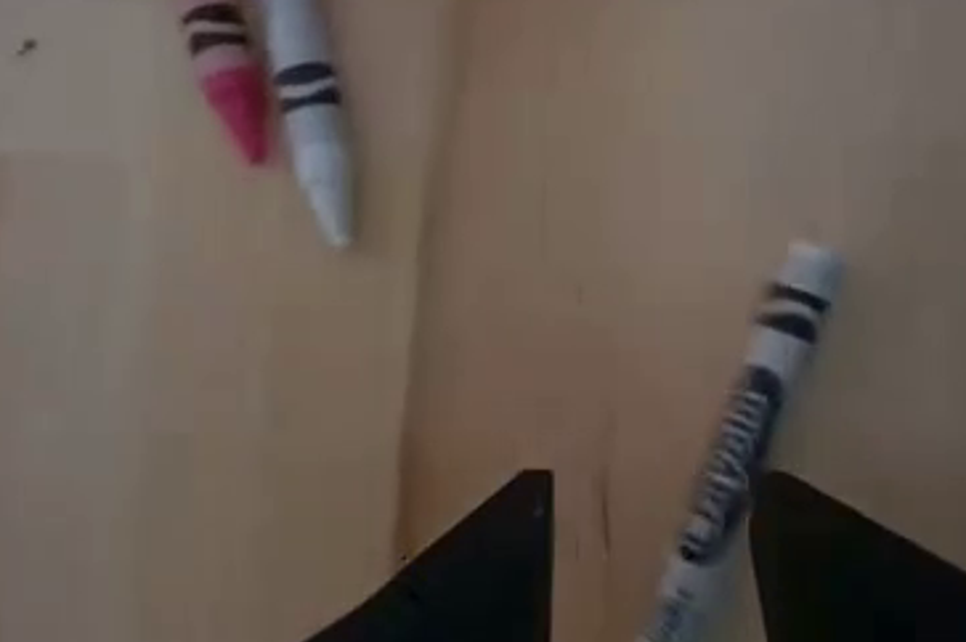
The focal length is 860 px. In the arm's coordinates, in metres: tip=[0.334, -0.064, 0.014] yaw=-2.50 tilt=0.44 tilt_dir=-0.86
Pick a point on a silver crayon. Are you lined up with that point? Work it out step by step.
Silver crayon: pixel (723, 500)
Going straight down, the gripper lands at: (654, 505)
Gap right in the image ≈ 0.009 m
Gap up in the image ≈ 0.001 m
Image right, in the arm's axes = (cos(yaw), sin(yaw)) = (cos(-2.50), sin(-2.50)) = (-0.801, -0.598)
Image up, in the arm's axes = (-sin(yaw), cos(yaw)) = (0.598, -0.801)
Move = gap right · image right + gap up · image up = 0.009 · (-0.801, -0.598) + 0.001 · (0.598, -0.801) = (-0.007, -0.006) m
Goal = tip + move = (0.334, -0.064) + (-0.007, -0.006) = (0.327, -0.070) m
Length of the move = √((-0.007)² + (-0.006)²) = 0.009 m
Lined up (within 0.02 m)? 0.009 < 0.02, so yes
